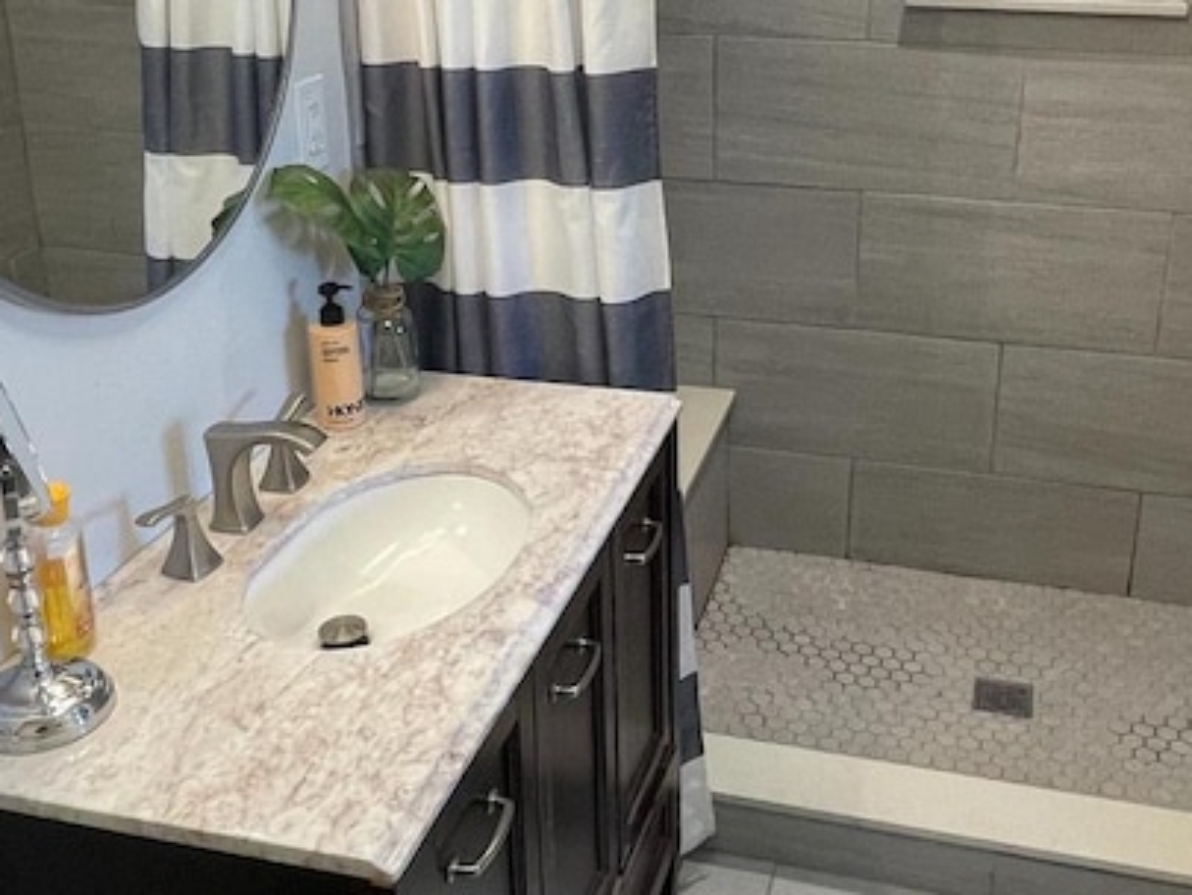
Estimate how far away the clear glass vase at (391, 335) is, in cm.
195.4
